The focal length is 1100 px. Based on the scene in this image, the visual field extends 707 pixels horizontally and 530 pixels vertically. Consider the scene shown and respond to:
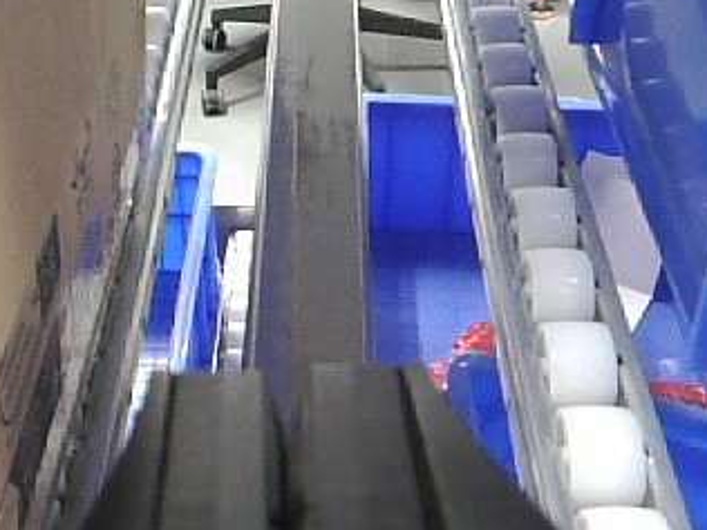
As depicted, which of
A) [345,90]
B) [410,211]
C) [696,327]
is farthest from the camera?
[410,211]

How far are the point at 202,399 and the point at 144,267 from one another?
1.089 feet

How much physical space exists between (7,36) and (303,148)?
0.218 metres

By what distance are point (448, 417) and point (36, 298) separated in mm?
188

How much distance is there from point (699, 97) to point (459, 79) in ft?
0.500

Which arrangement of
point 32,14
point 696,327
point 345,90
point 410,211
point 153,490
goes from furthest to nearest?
point 410,211
point 345,90
point 696,327
point 32,14
point 153,490

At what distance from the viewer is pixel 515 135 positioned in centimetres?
47.1

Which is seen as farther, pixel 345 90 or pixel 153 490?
pixel 345 90

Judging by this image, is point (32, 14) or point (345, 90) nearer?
point (32, 14)

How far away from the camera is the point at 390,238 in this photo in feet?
4.115

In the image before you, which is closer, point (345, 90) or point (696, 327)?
point (696, 327)

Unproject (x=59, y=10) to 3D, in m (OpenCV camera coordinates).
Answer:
(-0.073, -0.063, 0.267)

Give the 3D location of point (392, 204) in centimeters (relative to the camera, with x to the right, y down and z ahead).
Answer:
(4.3, -6.7, 123.9)

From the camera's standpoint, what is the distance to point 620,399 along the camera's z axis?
379 millimetres

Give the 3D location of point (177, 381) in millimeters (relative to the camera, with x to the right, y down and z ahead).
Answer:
(-17, 11, 109)

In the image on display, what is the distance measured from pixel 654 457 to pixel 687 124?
12.0 cm

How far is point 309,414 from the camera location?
0.101 metres

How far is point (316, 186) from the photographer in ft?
1.352

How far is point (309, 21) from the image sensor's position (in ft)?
1.715

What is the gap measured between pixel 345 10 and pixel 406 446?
453 millimetres

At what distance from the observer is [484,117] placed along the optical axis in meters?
0.489

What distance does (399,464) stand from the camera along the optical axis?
95mm

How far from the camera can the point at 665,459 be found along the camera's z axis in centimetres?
36.3
